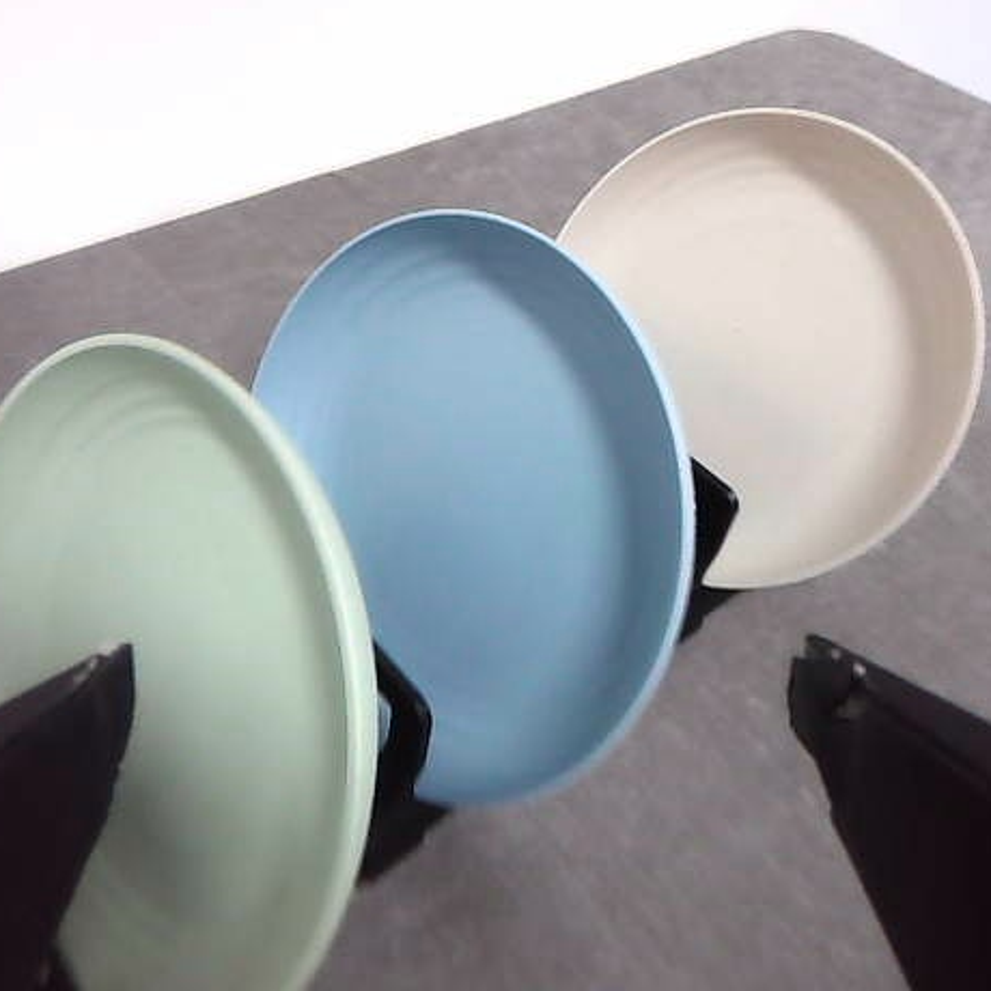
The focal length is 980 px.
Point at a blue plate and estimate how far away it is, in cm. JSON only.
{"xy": [468, 393], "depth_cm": 36.0}
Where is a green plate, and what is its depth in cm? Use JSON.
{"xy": [138, 507], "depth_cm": 28.6}
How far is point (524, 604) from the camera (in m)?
0.34
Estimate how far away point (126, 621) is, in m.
0.29
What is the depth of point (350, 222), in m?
0.65
